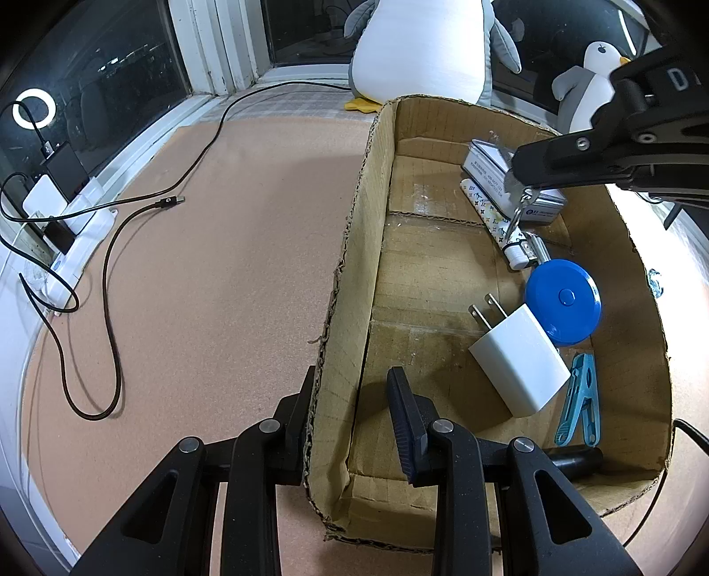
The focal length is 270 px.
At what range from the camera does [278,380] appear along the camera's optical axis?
5.39 inches

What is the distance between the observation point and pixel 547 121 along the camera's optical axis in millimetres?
279

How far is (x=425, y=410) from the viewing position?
8.9cm

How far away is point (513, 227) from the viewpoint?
15.1 cm

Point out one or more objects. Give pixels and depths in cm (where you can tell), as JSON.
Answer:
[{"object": "key ring", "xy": [517, 212]}, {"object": "blue clip", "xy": [578, 399], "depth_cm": 10.5}, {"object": "blue round case", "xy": [563, 301], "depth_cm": 11.6}, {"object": "white charger", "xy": [519, 359], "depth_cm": 10.7}]

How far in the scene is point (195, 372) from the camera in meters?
0.14

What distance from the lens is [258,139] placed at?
9.82 inches

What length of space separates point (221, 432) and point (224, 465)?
7.5 centimetres

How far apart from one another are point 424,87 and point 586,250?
22.8 cm

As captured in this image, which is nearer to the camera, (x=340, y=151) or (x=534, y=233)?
(x=534, y=233)

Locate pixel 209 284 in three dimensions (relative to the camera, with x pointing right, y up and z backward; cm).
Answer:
(-9.9, 1.2, -16.5)

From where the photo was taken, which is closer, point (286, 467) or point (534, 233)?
point (286, 467)

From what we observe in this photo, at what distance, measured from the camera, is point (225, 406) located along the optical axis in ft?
0.42

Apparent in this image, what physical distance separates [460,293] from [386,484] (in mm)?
111

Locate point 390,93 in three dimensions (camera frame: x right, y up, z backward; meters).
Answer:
(0.039, 0.234, -0.238)

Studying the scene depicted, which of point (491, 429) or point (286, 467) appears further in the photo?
point (491, 429)

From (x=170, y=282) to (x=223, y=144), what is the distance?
189 millimetres

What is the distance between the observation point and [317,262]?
0.17m
